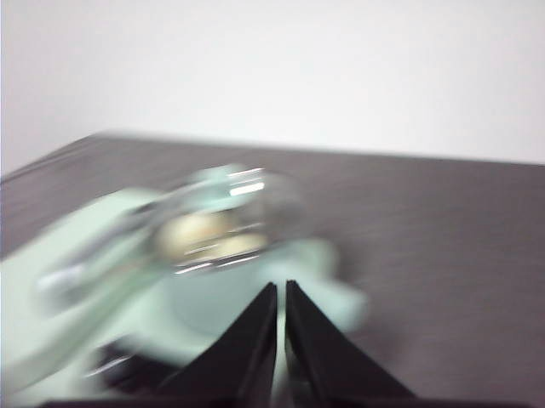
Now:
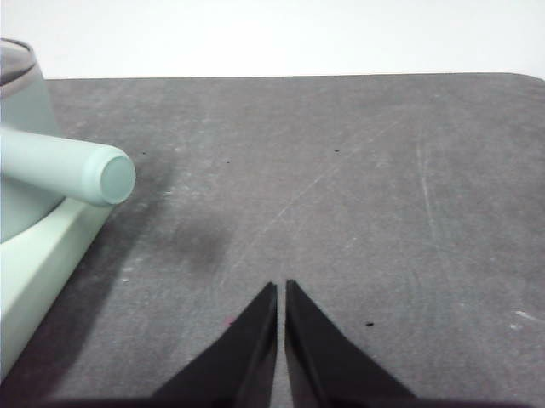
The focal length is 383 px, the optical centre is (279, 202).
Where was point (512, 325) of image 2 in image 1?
out of view
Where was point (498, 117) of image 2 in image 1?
out of view
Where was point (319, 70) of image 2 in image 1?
[510, 157]
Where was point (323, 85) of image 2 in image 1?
[512, 174]
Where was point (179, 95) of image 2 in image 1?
[370, 174]
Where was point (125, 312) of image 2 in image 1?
hidden
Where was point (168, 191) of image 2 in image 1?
[364, 279]
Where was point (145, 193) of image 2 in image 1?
[346, 277]
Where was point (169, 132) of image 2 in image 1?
[362, 215]
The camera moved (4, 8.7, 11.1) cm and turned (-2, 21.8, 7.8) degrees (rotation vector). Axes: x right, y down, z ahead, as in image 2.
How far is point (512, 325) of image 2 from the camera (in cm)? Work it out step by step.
In image 1: out of view, so can't triangulate
Estimated depth ~ 24.8 cm
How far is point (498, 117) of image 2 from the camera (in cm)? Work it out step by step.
In image 1: out of view, so can't triangulate
Estimated depth ~ 52.2 cm
